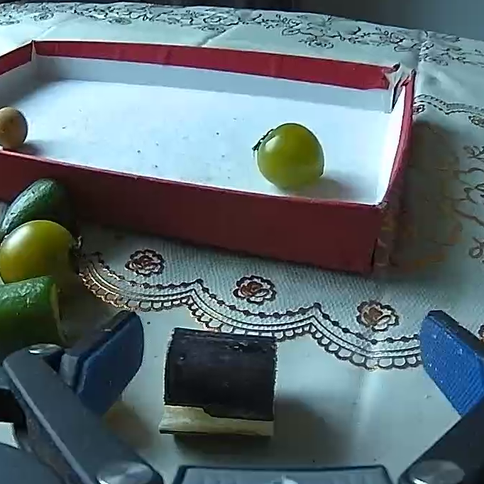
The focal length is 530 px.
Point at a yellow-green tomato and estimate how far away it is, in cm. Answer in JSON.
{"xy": [36, 252], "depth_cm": 19.4}
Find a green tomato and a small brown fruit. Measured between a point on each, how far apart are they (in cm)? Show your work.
Green tomato: at (290, 156), depth ≈ 27.3 cm
Small brown fruit: at (8, 128), depth ≈ 30.1 cm
Offset across the image ≈ 17.7 cm
Depth offset = 30.1 − 27.3 = 2.8 cm
Distance = √(offset across the image² + depth offset²) = √(17.7² + 2.8²) = 17.9 cm
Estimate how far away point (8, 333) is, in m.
0.161
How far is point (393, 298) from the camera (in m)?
0.221
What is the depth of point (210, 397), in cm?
14.6
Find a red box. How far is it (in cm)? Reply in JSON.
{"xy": [172, 210], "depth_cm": 23.1}
